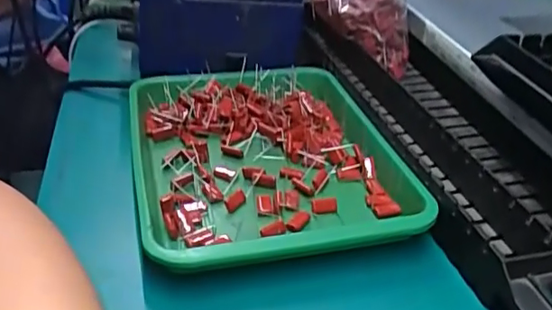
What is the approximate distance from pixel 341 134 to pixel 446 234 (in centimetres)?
13.4

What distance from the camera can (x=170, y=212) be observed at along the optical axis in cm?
32.2

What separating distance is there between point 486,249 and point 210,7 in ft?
1.026

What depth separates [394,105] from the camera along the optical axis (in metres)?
0.446

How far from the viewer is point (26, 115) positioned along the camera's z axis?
0.825 metres

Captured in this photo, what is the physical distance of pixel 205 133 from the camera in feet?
1.319

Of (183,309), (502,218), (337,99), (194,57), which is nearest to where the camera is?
(183,309)

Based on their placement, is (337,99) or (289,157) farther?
(337,99)

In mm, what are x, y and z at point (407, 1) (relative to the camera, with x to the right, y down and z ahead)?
(122, -143, 525)

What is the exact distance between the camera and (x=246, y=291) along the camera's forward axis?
289 millimetres

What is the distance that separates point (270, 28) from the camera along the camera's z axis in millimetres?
509

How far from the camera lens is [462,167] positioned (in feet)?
1.180

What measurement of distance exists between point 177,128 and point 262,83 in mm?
86

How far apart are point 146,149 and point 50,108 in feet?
1.481

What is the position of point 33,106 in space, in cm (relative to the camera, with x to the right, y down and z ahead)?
(-35.3, -7.0, 81.1)

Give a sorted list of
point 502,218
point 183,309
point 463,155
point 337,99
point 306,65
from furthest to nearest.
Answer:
point 306,65 > point 337,99 > point 463,155 > point 502,218 > point 183,309

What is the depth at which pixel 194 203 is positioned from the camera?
1.093 feet

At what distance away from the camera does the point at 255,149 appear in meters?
0.394

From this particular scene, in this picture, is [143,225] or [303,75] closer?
[143,225]

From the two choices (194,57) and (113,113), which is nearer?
(113,113)

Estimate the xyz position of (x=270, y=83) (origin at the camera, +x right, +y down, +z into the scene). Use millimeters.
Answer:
(-5, -58, 449)

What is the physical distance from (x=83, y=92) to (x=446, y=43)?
0.305 meters

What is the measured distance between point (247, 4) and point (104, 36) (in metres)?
0.180
